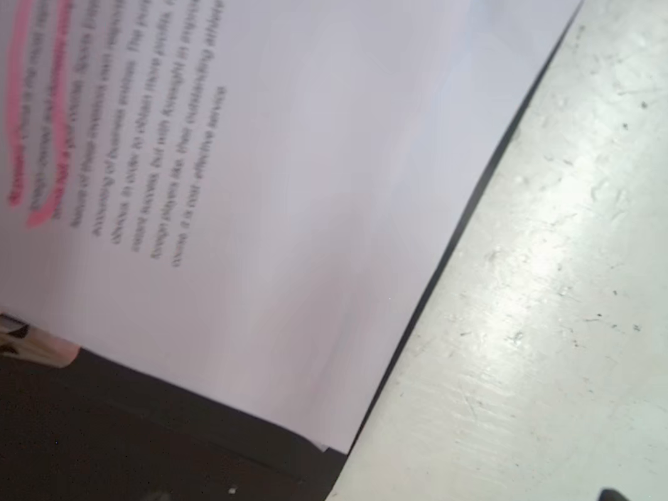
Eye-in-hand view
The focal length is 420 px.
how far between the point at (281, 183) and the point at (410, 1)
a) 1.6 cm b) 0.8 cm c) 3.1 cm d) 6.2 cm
d

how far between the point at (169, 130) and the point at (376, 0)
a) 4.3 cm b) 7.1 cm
b

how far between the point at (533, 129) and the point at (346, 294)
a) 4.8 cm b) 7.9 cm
b

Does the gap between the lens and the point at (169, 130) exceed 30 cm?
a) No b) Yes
a

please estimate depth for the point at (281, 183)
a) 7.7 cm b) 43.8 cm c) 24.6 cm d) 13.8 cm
d

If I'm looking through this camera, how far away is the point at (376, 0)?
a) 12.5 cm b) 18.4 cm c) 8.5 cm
a

